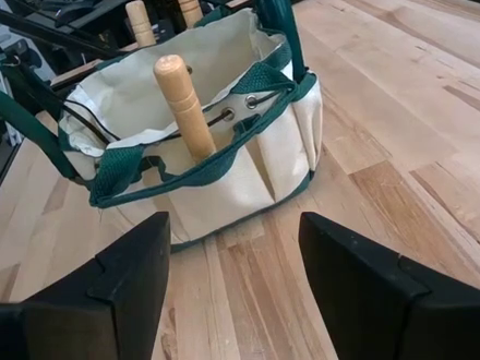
**Given the gripper's current pointing direction, how far ahead of the fingertips is the bag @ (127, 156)? A rough figure will do. Use a full sentence.**
The forward offset of the bag from the gripper's fingertips along the gripper's axis is 12 cm.

**Which side of the fingers is the bag on, and how far over? A rough figure will do. Use a full sentence.**
The left/right gap between the gripper fingers and the bag measures 6 cm left.

